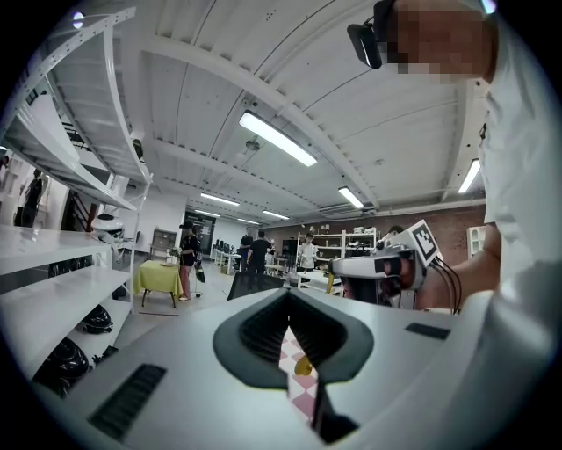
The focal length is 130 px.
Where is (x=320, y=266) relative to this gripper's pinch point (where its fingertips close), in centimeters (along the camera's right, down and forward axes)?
(134.9, 148.2, 442.5)

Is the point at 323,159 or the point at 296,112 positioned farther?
the point at 323,159

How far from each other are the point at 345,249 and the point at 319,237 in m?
1.126

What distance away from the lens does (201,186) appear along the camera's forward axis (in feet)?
12.956

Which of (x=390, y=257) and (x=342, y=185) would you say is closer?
(x=390, y=257)

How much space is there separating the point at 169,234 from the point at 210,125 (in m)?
4.524

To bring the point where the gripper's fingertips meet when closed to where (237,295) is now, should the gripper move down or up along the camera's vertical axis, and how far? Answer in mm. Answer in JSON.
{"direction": "down", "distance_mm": 601}

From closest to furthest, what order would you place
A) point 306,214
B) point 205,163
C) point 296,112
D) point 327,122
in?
1. point 296,112
2. point 327,122
3. point 205,163
4. point 306,214

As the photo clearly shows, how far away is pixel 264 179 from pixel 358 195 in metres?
2.658

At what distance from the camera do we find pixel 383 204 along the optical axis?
3682 mm

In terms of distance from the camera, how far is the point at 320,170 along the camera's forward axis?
2657 millimetres

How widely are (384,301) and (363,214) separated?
4.586 meters

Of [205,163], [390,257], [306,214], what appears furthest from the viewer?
[306,214]

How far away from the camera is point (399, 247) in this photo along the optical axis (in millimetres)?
173

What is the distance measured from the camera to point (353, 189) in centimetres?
322.0

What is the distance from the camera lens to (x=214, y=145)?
2109 millimetres

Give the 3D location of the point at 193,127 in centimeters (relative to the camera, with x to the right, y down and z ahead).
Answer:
(-146.4, -159.1, 164.0)

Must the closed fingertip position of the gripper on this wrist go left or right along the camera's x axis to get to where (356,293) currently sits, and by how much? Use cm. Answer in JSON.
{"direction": "right", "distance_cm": 11.4}

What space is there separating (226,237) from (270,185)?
308.2cm

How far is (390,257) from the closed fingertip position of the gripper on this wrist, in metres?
0.157

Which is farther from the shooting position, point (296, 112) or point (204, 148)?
point (204, 148)

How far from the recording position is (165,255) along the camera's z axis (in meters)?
3.960

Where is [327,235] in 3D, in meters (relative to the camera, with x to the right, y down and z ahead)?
(1.566, 0.420, 4.482)

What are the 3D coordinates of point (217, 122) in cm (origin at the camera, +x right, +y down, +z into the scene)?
(-99.7, -154.1, 160.3)

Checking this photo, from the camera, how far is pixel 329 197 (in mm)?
3916

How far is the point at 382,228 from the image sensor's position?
3.500m

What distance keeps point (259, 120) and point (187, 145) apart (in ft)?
6.078
